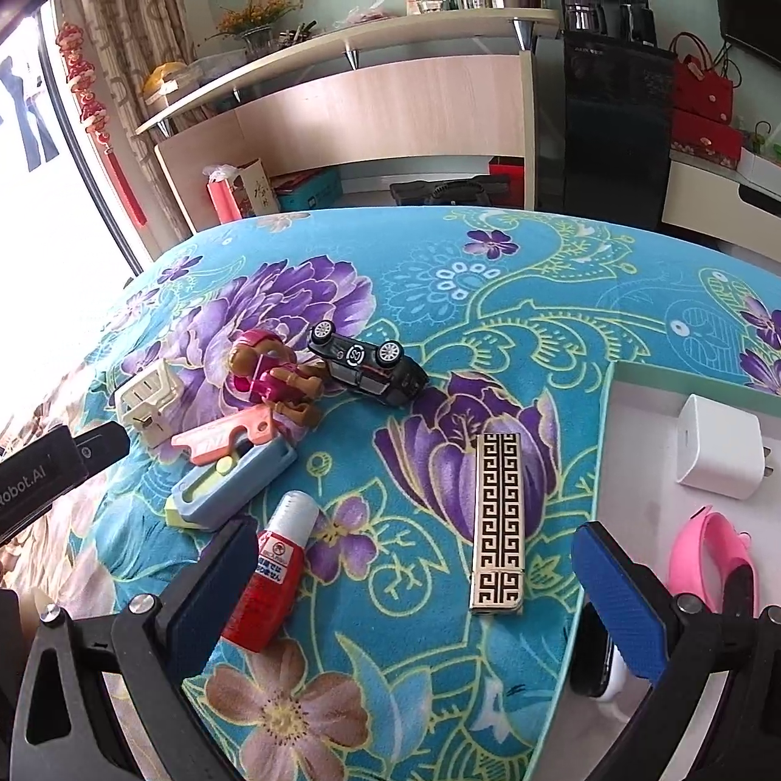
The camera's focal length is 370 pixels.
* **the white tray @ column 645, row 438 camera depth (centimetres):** 16.0
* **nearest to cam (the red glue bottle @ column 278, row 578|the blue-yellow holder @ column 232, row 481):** red glue bottle
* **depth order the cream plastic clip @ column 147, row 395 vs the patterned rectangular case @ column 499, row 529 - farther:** cream plastic clip
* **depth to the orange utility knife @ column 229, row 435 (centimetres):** 17.8
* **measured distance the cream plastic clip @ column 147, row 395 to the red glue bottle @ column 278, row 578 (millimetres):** 165
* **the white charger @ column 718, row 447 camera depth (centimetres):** 12.3
